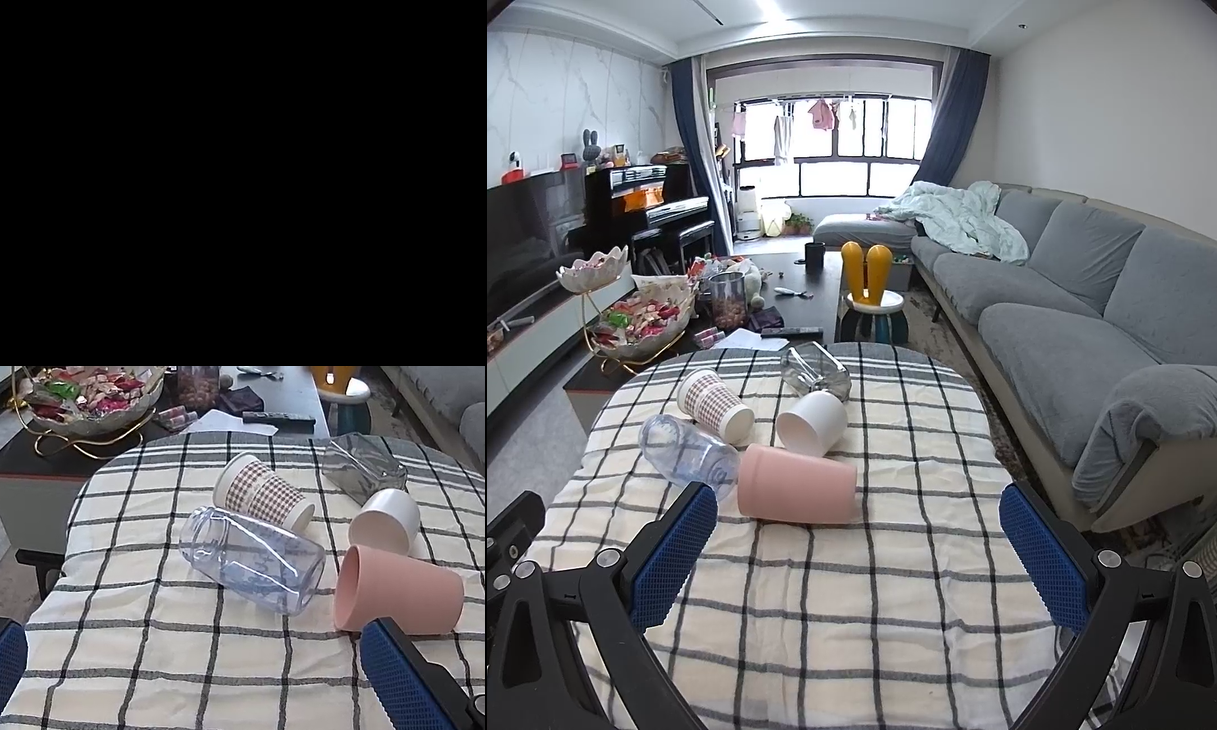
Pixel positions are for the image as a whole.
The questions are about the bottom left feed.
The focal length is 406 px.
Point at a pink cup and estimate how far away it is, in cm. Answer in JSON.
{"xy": [399, 591], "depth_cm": 28.5}
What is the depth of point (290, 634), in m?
0.33
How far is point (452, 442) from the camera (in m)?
1.14
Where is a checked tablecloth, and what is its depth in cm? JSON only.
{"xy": [199, 718], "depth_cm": 27.3}
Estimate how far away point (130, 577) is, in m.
0.39
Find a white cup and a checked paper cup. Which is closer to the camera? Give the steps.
White cup: pixel (386, 522), depth ≈ 35.6 cm
Checked paper cup: pixel (263, 491), depth ≈ 40.6 cm
Depths: 35.6 < 40.6
Closer to the camera: white cup
